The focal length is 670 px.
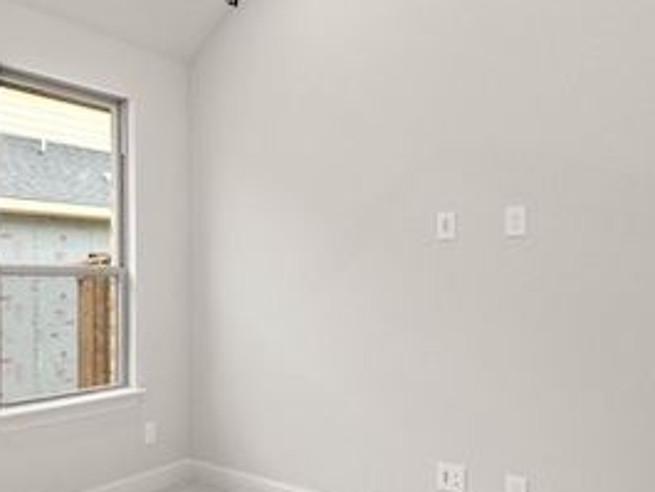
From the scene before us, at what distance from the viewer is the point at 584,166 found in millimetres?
2610

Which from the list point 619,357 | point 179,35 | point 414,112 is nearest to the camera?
point 619,357

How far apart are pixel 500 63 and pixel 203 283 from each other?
185cm

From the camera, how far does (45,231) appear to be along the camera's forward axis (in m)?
3.08

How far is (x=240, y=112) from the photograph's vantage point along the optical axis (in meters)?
3.53

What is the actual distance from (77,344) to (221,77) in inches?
63.5

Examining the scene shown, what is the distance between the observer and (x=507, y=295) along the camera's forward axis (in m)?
2.73

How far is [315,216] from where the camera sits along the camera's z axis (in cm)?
326

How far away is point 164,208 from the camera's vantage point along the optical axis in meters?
3.58

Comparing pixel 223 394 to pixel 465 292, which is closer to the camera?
pixel 465 292

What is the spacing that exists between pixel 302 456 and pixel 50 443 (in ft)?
3.98

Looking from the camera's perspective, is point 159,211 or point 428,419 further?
point 159,211

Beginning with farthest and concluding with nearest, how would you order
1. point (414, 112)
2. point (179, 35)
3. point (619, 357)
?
point (179, 35) → point (414, 112) → point (619, 357)

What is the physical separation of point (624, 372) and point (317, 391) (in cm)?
131

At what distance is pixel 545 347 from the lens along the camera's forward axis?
2.65 metres

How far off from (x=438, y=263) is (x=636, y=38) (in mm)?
1044

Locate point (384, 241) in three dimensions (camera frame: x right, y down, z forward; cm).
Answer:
(23, -2, 304)

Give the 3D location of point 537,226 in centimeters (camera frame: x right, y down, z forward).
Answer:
(76, -7, 268)

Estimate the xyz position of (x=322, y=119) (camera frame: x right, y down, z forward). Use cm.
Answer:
(-5, -59, 324)

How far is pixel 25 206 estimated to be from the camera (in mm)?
2983

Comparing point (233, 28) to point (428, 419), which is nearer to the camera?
point (428, 419)

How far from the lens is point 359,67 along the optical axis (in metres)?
3.13

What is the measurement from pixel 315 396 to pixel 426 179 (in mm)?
1145
